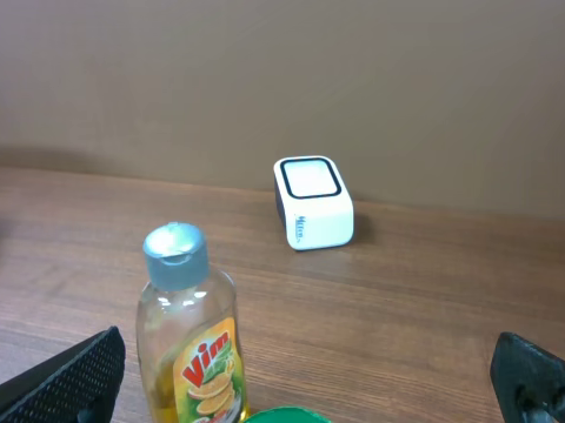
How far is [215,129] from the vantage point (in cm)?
65.6

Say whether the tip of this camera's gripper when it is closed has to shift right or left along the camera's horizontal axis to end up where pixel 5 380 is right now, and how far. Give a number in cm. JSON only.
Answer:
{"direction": "left", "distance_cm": 23.3}

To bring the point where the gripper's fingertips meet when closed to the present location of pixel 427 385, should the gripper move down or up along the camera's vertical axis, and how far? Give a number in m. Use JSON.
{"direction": "down", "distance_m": 0.107}

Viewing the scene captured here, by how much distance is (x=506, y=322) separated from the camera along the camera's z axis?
363 mm

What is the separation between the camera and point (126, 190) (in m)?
0.700

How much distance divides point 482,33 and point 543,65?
3.54 inches

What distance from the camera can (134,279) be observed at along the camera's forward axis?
454 millimetres

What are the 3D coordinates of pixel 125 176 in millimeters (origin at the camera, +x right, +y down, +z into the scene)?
(-303, -68, 761)

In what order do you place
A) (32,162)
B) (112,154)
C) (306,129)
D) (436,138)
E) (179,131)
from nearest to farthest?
(436,138)
(306,129)
(179,131)
(112,154)
(32,162)

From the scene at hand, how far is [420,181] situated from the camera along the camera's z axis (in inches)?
23.16

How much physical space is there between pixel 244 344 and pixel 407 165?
380 mm

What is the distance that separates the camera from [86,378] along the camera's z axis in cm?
8.2

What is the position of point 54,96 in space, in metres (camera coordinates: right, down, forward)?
(-0.417, -0.211, 0.725)

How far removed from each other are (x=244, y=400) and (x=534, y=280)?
361 millimetres

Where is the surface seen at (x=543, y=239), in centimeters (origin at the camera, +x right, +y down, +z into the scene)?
(36.1, 3.8, 50.1)

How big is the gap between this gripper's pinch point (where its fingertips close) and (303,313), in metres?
0.301

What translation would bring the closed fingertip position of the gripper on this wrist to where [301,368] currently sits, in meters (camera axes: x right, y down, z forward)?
(0.011, 0.099, 0.228)

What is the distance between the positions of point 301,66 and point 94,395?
1.801 ft

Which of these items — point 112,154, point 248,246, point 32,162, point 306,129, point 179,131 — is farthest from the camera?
point 32,162

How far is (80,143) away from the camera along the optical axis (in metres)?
0.757

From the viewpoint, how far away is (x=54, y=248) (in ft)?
1.712

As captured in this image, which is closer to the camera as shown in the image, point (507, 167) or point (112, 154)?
point (507, 167)

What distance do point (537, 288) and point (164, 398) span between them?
1.315 feet

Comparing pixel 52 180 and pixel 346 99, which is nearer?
pixel 346 99

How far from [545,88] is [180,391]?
1.811 ft

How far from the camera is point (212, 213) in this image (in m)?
0.605

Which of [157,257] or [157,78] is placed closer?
[157,257]
